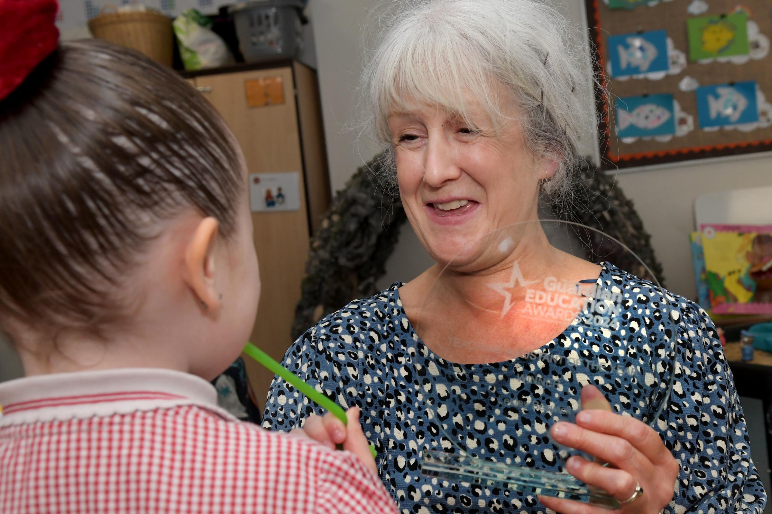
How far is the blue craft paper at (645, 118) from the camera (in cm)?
317.2
